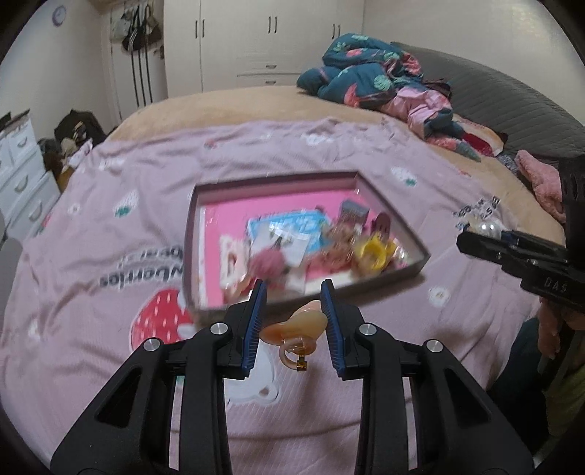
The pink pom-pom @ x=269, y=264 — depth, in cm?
Approximately 22.4 cm.

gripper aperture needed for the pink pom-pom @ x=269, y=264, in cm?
Approximately 3.8 cm.

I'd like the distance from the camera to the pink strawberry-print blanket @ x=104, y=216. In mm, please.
Approximately 303 mm.

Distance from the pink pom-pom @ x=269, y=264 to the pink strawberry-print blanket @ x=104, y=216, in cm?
Approximately 33.3 cm.

